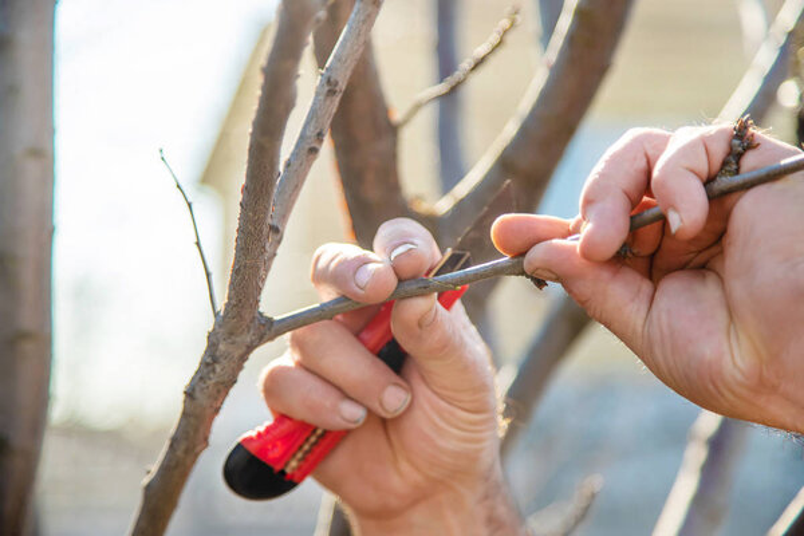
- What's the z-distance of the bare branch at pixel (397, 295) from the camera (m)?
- Approx. 0.537 m
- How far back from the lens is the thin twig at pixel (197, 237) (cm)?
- Approx. 49.3 cm
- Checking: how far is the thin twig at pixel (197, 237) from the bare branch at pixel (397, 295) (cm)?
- Approx. 9.9 cm
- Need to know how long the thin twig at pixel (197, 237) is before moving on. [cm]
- Approx. 7.8 cm
